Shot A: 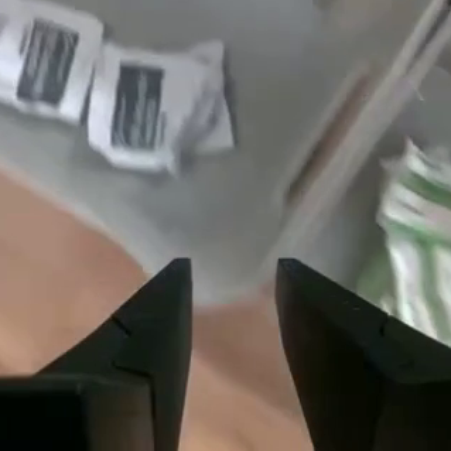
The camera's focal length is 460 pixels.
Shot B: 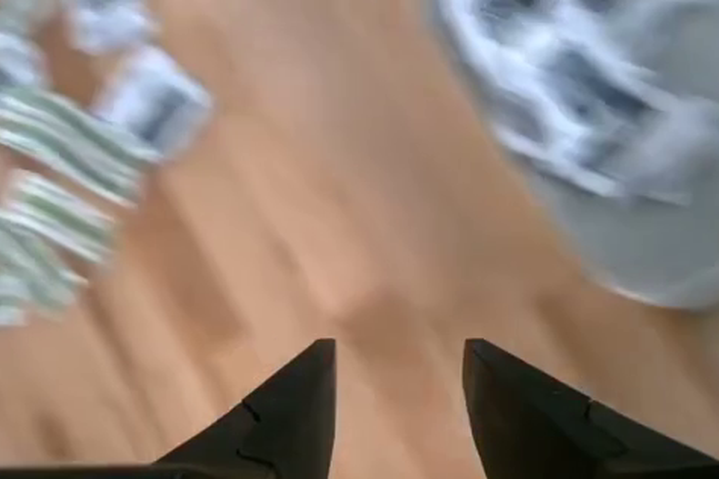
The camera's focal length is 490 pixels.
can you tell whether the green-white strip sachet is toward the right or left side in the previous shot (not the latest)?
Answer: Right.
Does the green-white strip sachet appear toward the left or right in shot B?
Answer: Left.
